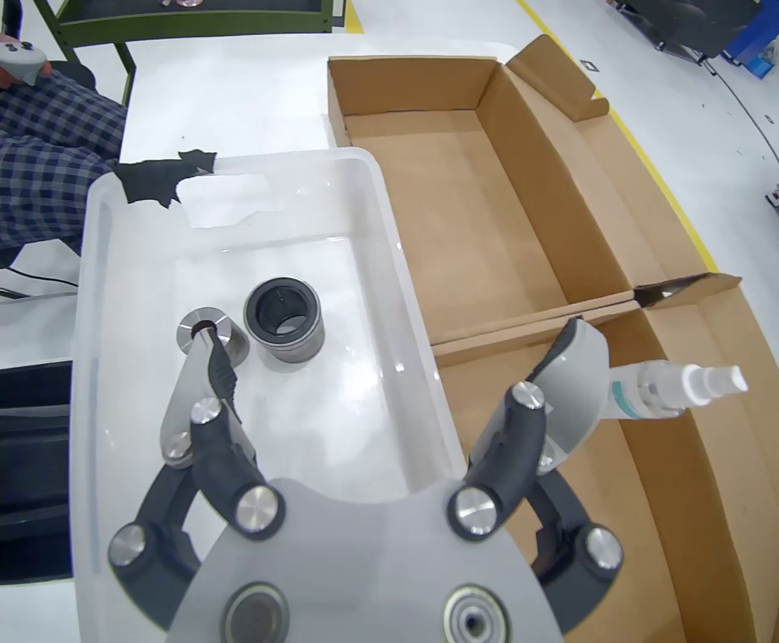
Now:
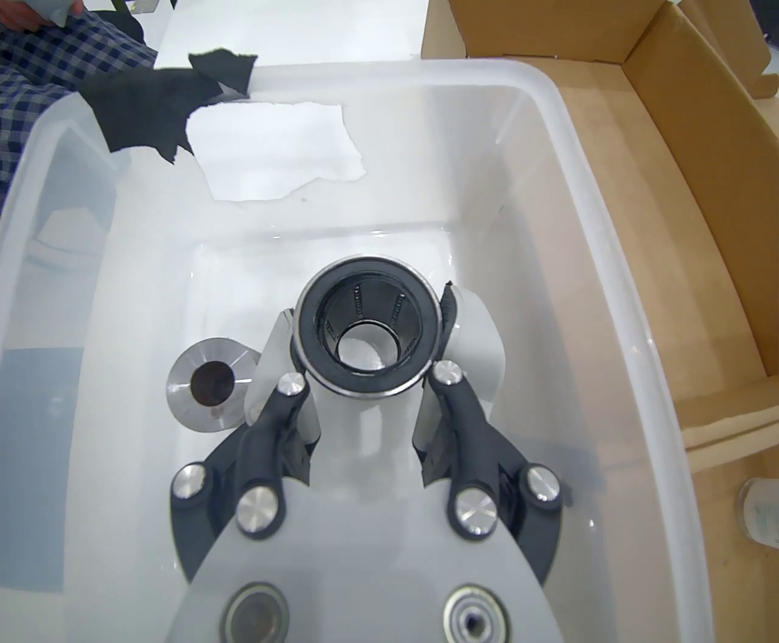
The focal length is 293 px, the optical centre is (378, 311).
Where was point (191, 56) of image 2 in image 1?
[179, 153]
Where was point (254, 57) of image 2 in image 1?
[215, 153]
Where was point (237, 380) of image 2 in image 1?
[218, 328]
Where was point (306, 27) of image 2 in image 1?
[241, 93]
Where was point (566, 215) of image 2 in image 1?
[382, 225]
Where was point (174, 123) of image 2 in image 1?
[169, 187]
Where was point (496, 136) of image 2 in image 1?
[358, 183]
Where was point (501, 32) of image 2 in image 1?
[382, 97]
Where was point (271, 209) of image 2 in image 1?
[228, 231]
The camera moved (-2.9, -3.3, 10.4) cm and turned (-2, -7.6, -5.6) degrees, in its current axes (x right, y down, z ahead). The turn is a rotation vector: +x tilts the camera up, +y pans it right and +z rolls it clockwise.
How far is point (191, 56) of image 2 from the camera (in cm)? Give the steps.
In image 1: (179, 153)
Lens distortion: too large to triangulate
Depth by eye ~ 9.7 cm
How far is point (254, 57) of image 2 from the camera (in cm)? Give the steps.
In image 1: (215, 153)
Lens distortion: too large to triangulate
Depth by eye ~ 9.8 cm
